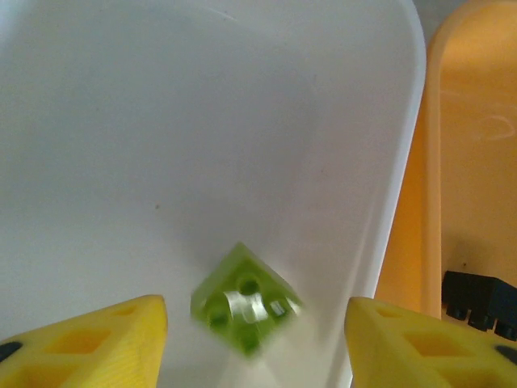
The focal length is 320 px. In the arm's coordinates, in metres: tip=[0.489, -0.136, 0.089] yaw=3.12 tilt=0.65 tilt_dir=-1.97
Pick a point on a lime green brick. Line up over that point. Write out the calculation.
Lime green brick: pixel (243, 302)
Going straight down, the gripper lands at: (227, 291)
Error right in the image ≈ 0.006 m
Error up in the image ≈ -0.005 m
Image right, in the arm's axes = (cos(yaw), sin(yaw)) = (cos(3.12), sin(3.12)) = (-1.000, 0.022)
Image up, in the arm's axes = (-sin(yaw), cos(yaw)) = (-0.022, -1.000)
Move = error right · image right + error up · image up = 0.006 · (-1.000, 0.022) + (-0.005) · (-0.022, -1.000) = (-0.006, 0.005) m
Target = tip + move = (0.489, -0.136) + (-0.006, 0.005) = (0.483, -0.131) m
Distance to move = √((-0.006)² + 0.005²) = 0.008 m
Lined up to begin with (within 0.02 m)? 0.008 < 0.02, so yes
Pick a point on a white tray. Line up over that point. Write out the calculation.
White tray: pixel (173, 131)
Going straight down, the gripper lands at: (227, 291)
Error right in the image ≈ -0.026 m
Error up in the image ≈ 0.075 m
Image right, in the arm's axes = (cos(yaw), sin(yaw)) = (cos(3.12), sin(3.12)) = (-1.000, 0.022)
Image up, in the arm's axes = (-sin(yaw), cos(yaw)) = (-0.022, -1.000)
Move = error right · image right + error up · image up = -0.026 · (-1.000, 0.022) + 0.075 · (-0.022, -1.000) = (0.024, -0.076) m
Target = tip + move = (0.489, -0.136) + (0.024, -0.076) = (0.513, -0.212) m
Distance to move = √(0.024² + (-0.076)²) = 0.080 m
Lined up to begin with (within 0.02 m)? 0.080 ≥ 0.02, so no
